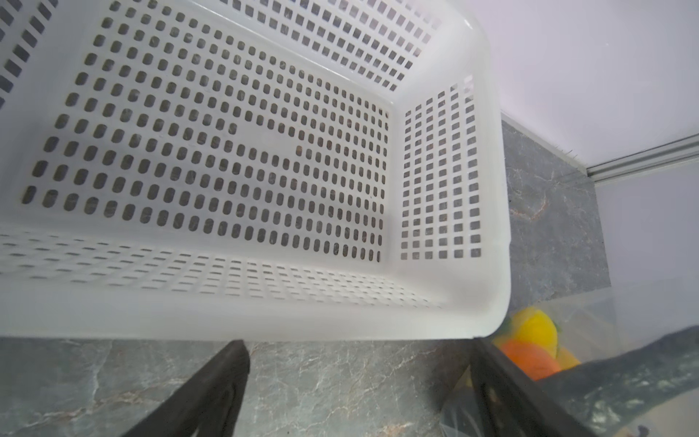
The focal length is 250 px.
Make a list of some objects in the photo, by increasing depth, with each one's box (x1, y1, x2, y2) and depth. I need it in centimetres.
1. white plastic basket: [0, 0, 510, 340]; 21.7 cm
2. yellow fruit: [511, 307, 558, 358]; 24.9 cm

